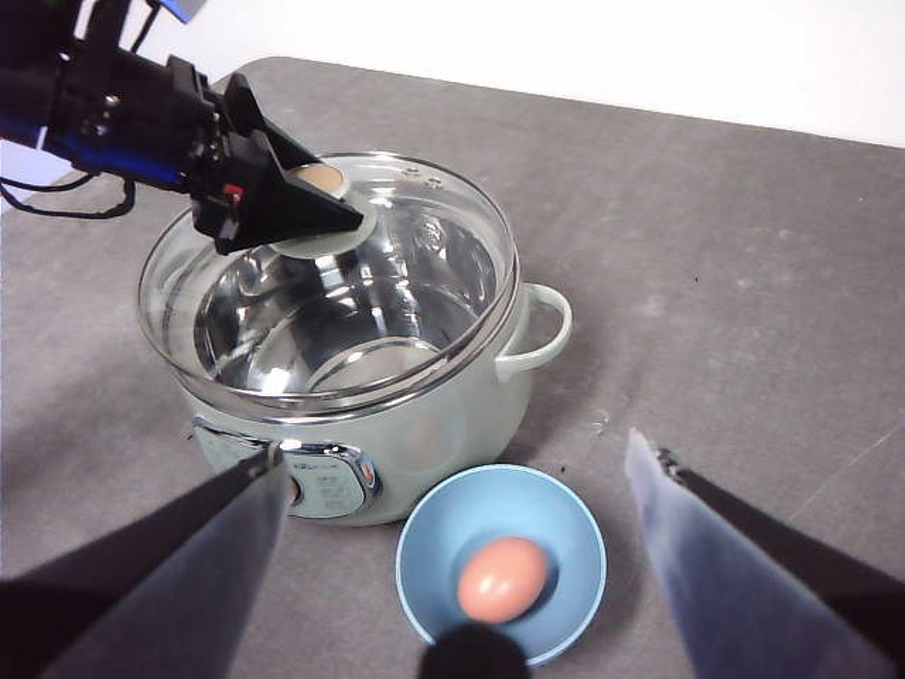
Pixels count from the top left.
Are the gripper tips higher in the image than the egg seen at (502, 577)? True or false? True
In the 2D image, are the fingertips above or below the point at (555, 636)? Above
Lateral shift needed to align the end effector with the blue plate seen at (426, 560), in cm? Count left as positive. +2.3
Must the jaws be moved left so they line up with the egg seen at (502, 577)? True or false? False
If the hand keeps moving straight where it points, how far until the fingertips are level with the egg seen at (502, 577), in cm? 18.3
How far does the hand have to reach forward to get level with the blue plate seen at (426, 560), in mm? 204
